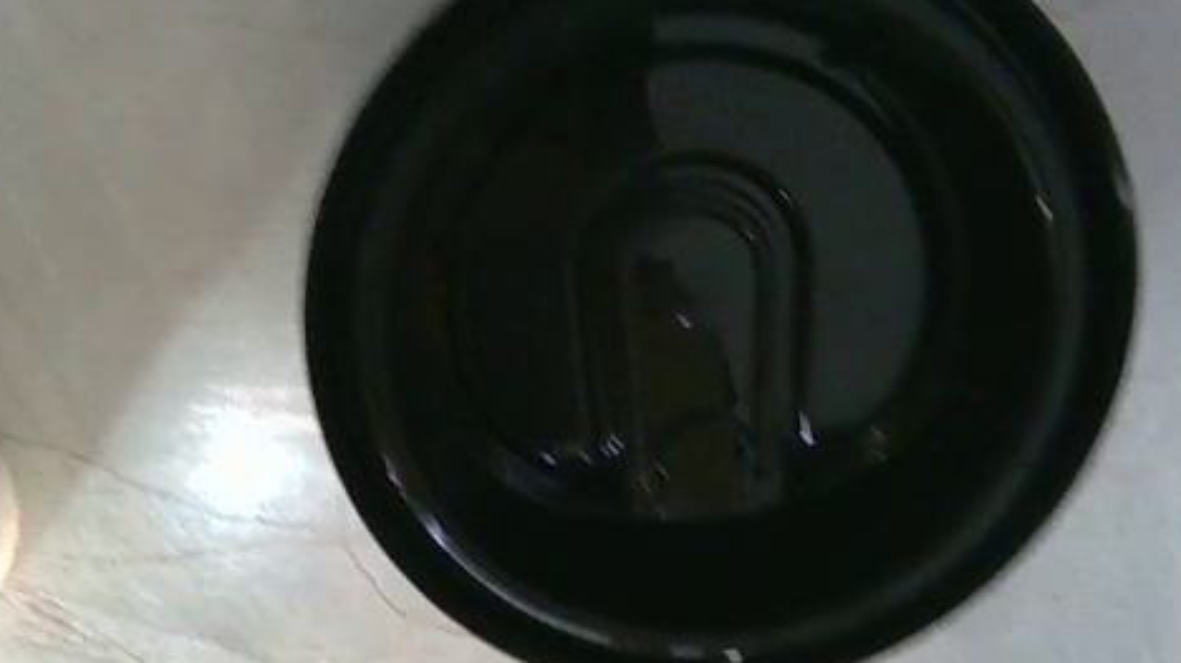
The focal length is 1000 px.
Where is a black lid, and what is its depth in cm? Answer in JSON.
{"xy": [720, 265], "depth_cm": 12.4}
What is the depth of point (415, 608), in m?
0.153
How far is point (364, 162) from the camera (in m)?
0.102
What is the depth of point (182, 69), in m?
0.119
